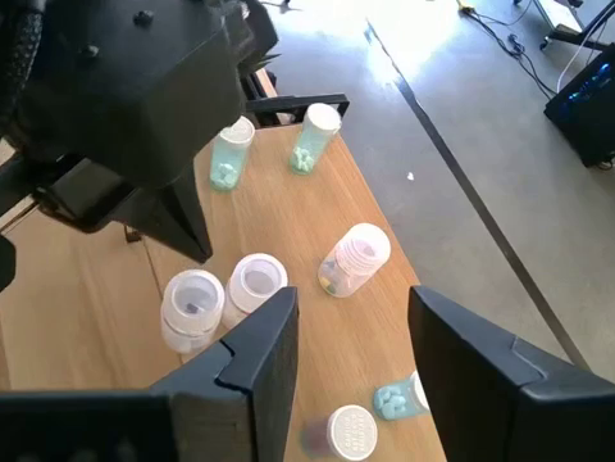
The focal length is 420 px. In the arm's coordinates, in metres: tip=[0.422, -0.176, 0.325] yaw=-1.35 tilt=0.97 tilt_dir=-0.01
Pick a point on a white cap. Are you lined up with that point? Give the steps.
White cap: pixel (351, 424)
Spot straight below the gripper: (242, 417)
Error right in the picture ≈ 0.046 m
Error up in the picture ≈ -0.011 m
Picture right, in the arm's axes = (cos(yaw), sin(yaw)) = (cos(-1.35), sin(-1.35)) = (0.219, -0.976)
Picture up, in the arm's axes = (-sin(yaw), cos(yaw)) = (0.976, 0.219)
Move = error right × picture right + error up × picture up = 0.046 × (0.219, -0.976) + (-0.011) × (0.976, 0.219) = (-0.001, -0.047) m
Target = tip + move = (0.422, -0.176) + (-0.001, -0.047) = (0.421, -0.223) m
Length of the move = √((-0.001)² + (-0.047)²) = 0.047 m
Lined up (within 0.02 m)? 0.047 ≥ 0.02, so no
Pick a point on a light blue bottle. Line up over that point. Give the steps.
Light blue bottle: pixel (233, 139)
Spot straight below the gripper: (242, 417)
Error right in the picture ≈ -0.035 m
Error up in the picture ≈ 0.160 m
Picture right, in the arm's axes = (cos(yaw), sin(yaw)) = (cos(-1.35), sin(-1.35)) = (0.219, -0.976)
Picture up, in the arm's axes = (-sin(yaw), cos(yaw)) = (0.976, 0.219)
Move = error right × picture right + error up × picture up = -0.035 × (0.219, -0.976) + 0.160 × (0.976, 0.219) = (0.148, 0.069) m
Target = tip + move = (0.422, -0.176) + (0.148, 0.069) = (0.570, -0.107) m
Length of the move = √(0.148² + 0.069²) = 0.163 m
Lined up before moving (within 0.02 m)? 0.163 ≥ 0.02, so no
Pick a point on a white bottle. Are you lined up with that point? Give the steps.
White bottle: pixel (194, 293)
Spot straight below the gripper: (242, 417)
Error right in the picture ≈ -0.042 m
Error up in the picture ≈ 0.054 m
Picture right, in the arm's axes = (cos(yaw), sin(yaw)) = (cos(-1.35), sin(-1.35)) = (0.219, -0.976)
Picture up, in the arm's axes = (-sin(yaw), cos(yaw)) = (0.976, 0.219)
Move = error right × picture right + error up × picture up = -0.042 × (0.219, -0.976) + 0.054 × (0.976, 0.219) = (0.044, 0.053) m
Target = tip + move = (0.422, -0.176) + (0.044, 0.053) = (0.466, -0.123) m
Length of the move = √(0.044² + 0.053²) = 0.069 m
Lined up (within 0.02 m)? 0.069 ≥ 0.02, so no
